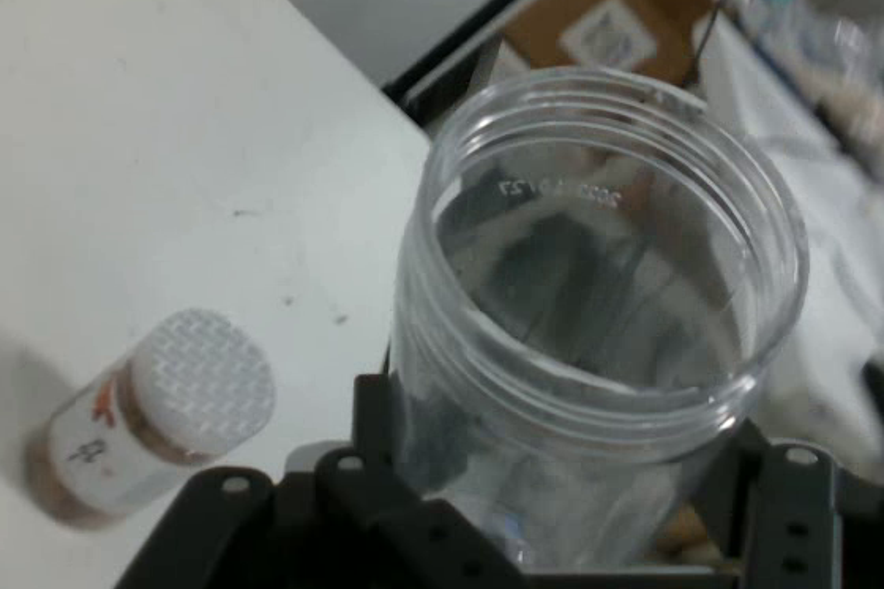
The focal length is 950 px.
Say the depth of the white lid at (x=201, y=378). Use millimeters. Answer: 410 mm.
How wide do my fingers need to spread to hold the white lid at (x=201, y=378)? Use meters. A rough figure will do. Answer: 0.06 m.
